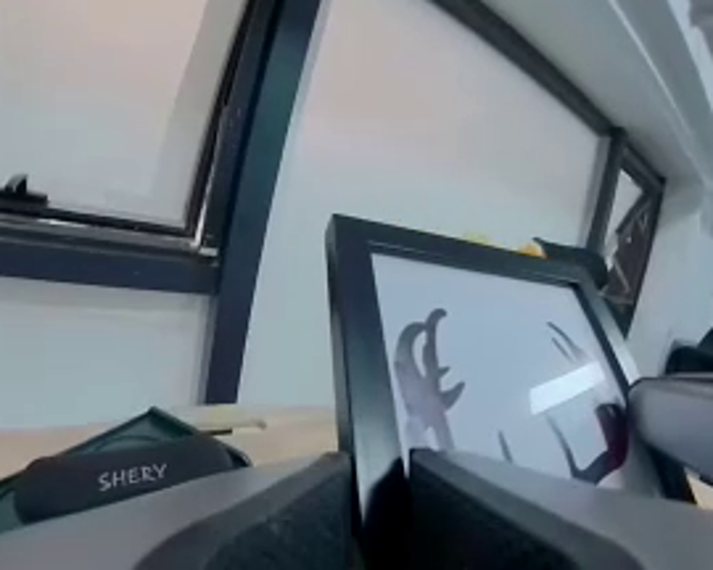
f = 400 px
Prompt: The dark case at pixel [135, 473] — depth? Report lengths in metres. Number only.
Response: 0.246

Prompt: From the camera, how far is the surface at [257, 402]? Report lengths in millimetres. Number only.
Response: 991

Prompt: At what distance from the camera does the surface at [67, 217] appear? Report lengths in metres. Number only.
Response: 0.763

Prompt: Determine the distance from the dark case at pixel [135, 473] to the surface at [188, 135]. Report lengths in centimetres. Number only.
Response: 80.3

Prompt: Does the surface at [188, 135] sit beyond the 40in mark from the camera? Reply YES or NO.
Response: NO

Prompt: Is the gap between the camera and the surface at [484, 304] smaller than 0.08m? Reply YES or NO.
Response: NO

